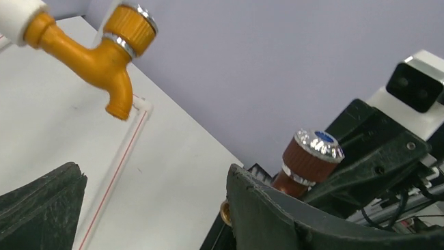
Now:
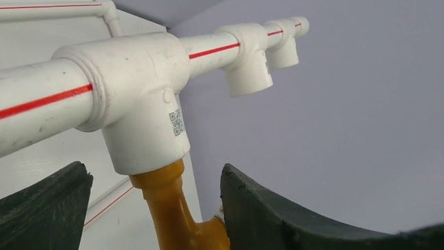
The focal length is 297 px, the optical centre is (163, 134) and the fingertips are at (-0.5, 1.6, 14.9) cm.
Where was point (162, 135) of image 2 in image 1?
[16, 0]
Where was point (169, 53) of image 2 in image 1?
out of view
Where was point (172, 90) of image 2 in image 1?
out of view
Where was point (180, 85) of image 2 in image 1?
out of view
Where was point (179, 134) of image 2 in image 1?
out of view
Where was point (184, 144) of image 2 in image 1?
[37, 2]
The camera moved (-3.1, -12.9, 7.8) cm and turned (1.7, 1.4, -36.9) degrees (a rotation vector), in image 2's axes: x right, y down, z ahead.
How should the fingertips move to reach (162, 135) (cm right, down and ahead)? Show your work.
Match in image 1: (16, 0)
Lens distortion: small
Without the rotation = (16, 0) rotated by (-1.7, -1.4, 36.9) degrees = (117, -54)
Parallax in y = -54 - 135 = -189 px
Pixels from centre = -54 - 134 = -188 px
Depth = (focal length * move down - pixels from centre * move ahead) / parallax = (297 * (-12.9) - (-188) * 7.8) / (-189) = (-3831.3 - (-1466.4)) / (-189) = -2364.9 / (-189) = 12.5 cm
Right of the camera = (x - centre x) * depth / focal length = (162 - 163) * 12.5 / 297 = 0.0 cm
Down from the camera = (y - centre y) * depth / focal length = (135 - 134) * 12.5 / 297 = 0.0 cm
Offset = (right, down, depth) - fingertips = (0.0, 0.0, 12.5) - (-0.5, 1.6, 14.9) = (0.5, -1.6, -2.4) cm
Would closing now pinch that exact spot? no
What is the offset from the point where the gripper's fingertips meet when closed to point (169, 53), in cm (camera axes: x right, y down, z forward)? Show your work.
Match in image 1: out of view, so can't triangulate
Depth by eye: about 13.4 cm
Right of the camera = (x - centre x) * depth / focal length = (169 - 163) * 13.4 / 297 = 0.3 cm
Down from the camera = (y - centre y) * depth / focal length = (53 - 134) * 13.4 / 297 = -3.7 cm
Offset = (right, down, depth) - fingertips = (0.3, -3.7, 13.4) - (-0.5, 1.6, 14.9) = (0.8, -5.3, -1.5) cm
Would closing now pinch that exact spot? no
